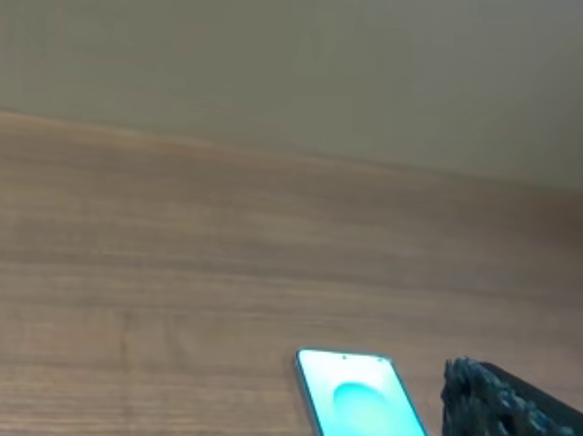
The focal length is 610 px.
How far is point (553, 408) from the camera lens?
0.084m

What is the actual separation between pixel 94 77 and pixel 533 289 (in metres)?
0.468

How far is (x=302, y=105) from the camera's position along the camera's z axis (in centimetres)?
68.7

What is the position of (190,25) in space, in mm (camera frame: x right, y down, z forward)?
(-102, -194, 593)

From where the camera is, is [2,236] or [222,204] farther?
[222,204]

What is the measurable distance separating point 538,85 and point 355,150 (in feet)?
0.747

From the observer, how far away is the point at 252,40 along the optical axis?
0.623 metres

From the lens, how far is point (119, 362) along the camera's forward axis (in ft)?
1.203

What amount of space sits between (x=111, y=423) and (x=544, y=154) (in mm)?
683

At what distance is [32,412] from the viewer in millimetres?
315

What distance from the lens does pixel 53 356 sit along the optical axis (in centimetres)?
35.1

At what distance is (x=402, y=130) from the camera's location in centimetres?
74.7

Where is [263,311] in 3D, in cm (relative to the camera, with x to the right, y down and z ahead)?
(-2.3, 6.8, 45.5)

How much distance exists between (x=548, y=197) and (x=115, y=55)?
1.873ft

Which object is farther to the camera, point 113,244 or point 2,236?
point 113,244

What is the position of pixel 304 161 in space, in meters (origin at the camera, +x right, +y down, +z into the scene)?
(0.012, -0.064, 0.698)

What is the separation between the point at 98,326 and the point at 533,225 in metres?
0.537

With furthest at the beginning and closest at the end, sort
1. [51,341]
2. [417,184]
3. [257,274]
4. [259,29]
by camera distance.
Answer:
[417,184]
[259,29]
[257,274]
[51,341]

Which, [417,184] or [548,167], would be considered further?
[548,167]

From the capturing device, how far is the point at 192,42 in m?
0.604

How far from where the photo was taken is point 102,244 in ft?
1.490

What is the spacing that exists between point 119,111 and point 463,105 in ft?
1.323

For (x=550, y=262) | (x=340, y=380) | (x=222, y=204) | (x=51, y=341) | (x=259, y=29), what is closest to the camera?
(x=51, y=341)
